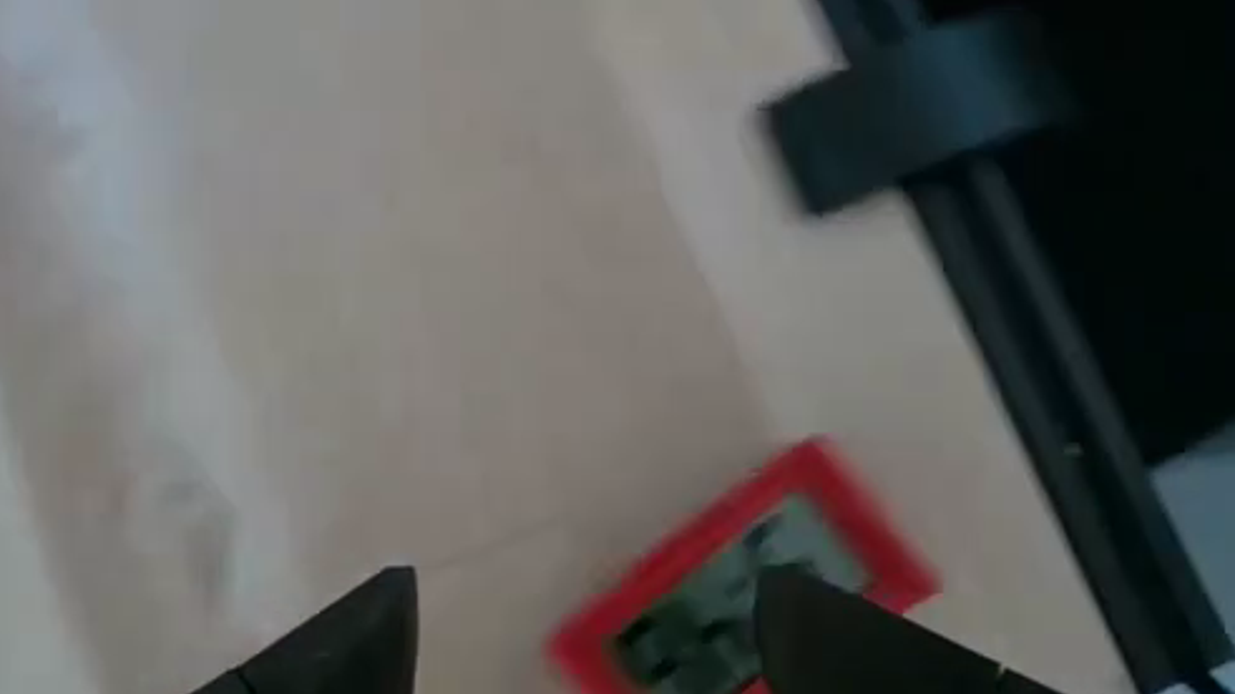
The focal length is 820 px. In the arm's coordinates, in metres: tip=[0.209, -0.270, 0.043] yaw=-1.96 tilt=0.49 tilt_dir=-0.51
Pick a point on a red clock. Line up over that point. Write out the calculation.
Red clock: pixel (655, 652)
Where the gripper would land: (546, 584)
Error right in the picture ≈ 0.018 m
Error up in the picture ≈ -0.012 m
Picture right, in the arm's axes = (cos(yaw), sin(yaw)) = (cos(-1.96), sin(-1.96)) = (-0.379, -0.925)
Picture up, in the arm's axes = (-sin(yaw), cos(yaw)) = (0.925, -0.379)
Move = error right × picture right + error up × picture up = 0.018 × (-0.379, -0.925) + (-0.012) × (0.925, -0.379) = (-0.018, -0.012) m
Goal = tip + move = (0.209, -0.270) + (-0.018, -0.012) = (0.191, -0.282) m
Distance to move = √((-0.018)² + (-0.012)²) = 0.022 m
Lined up before the move (within 0.02 m)? 0.022 ≥ 0.02, so no
